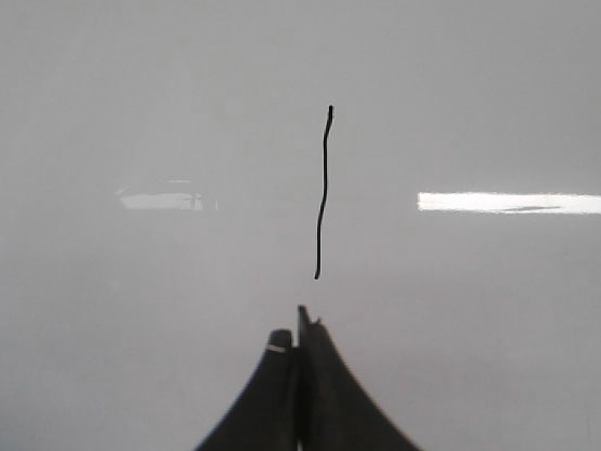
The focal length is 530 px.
### Guess how far the whiteboard seen at [80, 84] is from the lens. No need to be exact. Reply in plain English. If something is missing from the image, reply N/A.
I'd estimate 19 inches.

### Measure the straight-line distance from the point at [109, 253] to the point at [397, 268]. No need to be exact. Reply in plain English.
About 10 inches.

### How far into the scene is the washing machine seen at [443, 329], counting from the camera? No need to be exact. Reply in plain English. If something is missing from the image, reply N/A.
N/A

### Could you estimate how far the point at [255, 154] is from the camera? No need to be exact. Reply in plain English.
The point at [255, 154] sits about 17 inches away.

